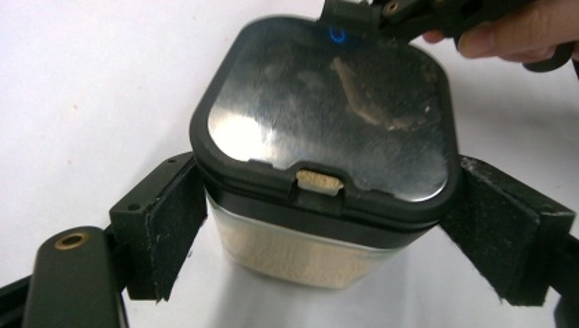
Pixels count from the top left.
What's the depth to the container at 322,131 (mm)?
88

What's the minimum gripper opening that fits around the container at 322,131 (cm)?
7.4

